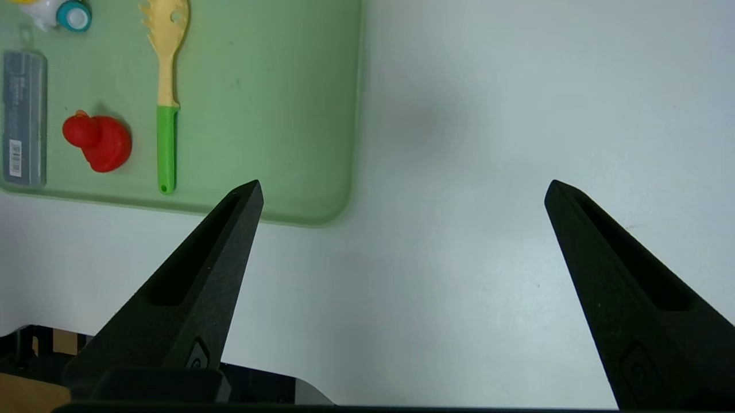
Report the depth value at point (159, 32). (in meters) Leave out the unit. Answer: 0.307
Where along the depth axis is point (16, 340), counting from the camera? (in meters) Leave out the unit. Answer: 0.512
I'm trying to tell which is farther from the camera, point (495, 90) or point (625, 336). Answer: point (495, 90)
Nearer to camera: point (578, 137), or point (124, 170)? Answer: point (578, 137)
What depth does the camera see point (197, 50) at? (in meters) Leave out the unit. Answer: 0.316
